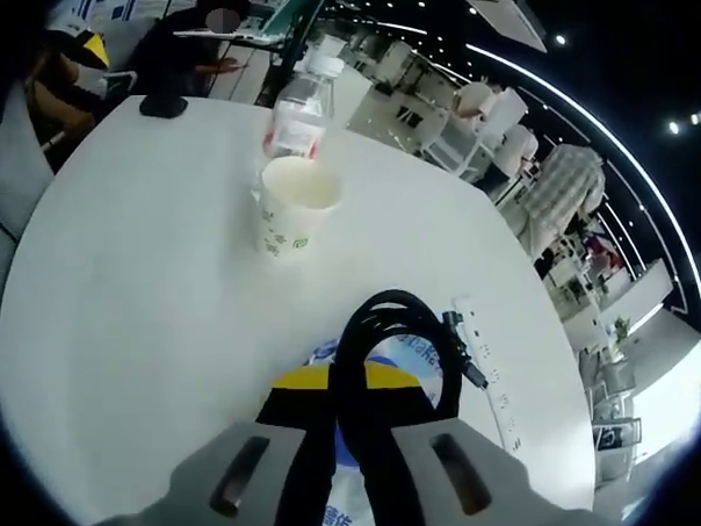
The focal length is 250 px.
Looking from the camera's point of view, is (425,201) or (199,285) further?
(425,201)

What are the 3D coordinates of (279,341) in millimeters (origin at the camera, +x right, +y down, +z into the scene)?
(-58, 65, 187)

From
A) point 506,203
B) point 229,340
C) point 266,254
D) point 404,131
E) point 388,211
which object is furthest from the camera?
point 404,131

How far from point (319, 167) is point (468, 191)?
2.248ft

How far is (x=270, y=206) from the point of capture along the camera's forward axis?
17.4cm

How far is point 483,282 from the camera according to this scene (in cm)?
40.7

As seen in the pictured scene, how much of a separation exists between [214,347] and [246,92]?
1.827 metres

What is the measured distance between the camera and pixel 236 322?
17.8 cm

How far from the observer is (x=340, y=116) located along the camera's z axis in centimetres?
173.9

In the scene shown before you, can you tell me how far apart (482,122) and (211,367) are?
3.235 metres

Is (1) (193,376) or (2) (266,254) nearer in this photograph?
(1) (193,376)

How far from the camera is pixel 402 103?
14.761 ft

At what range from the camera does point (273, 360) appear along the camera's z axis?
0.175m

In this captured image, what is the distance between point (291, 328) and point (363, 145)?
454 mm

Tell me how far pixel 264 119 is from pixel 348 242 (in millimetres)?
315

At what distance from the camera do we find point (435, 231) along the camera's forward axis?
42.4 cm

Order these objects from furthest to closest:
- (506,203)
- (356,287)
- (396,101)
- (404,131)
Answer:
(396,101) → (404,131) → (506,203) → (356,287)

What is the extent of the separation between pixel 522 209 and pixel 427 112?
3744 millimetres

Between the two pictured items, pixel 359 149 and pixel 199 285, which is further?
pixel 359 149

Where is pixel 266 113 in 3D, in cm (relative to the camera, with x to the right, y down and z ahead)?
(-17.0, -30.4, 41.1)

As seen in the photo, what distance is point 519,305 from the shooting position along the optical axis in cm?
44.0

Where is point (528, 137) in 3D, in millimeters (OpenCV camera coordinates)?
(1963, -1359, 1901)

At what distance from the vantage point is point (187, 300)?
0.165 m
